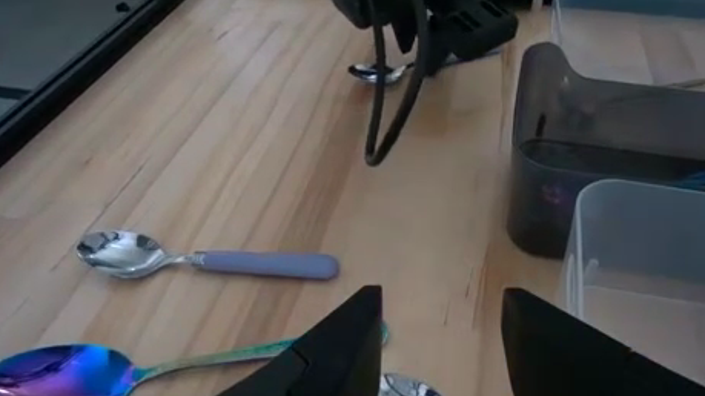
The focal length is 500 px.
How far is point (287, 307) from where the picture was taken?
310mm

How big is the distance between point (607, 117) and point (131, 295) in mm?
358

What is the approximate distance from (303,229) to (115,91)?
267 mm

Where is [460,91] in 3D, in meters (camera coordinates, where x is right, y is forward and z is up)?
(0.101, 0.461, 0.099)

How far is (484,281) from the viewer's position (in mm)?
310

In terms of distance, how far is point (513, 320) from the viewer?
93 mm

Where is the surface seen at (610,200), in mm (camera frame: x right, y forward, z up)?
(138, 253, -1)

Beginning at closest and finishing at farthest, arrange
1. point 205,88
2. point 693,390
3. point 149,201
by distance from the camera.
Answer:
point 693,390 < point 149,201 < point 205,88

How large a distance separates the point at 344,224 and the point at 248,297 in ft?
0.273

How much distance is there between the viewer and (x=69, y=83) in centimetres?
49.6

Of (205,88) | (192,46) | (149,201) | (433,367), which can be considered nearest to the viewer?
(433,367)

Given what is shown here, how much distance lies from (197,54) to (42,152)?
18.0 cm

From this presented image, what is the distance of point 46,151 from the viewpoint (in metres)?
0.440

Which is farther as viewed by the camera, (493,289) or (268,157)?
(268,157)

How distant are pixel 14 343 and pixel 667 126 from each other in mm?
463

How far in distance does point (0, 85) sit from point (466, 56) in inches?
96.57

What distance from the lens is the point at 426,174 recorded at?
0.386 meters

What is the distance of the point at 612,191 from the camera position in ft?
0.810

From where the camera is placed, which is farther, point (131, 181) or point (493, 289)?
point (131, 181)

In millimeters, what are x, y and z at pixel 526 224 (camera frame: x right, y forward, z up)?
(110, 305, -17)

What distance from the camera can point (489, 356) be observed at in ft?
0.897

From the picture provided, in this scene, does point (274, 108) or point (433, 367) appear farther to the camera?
point (274, 108)

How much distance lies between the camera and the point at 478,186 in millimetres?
371
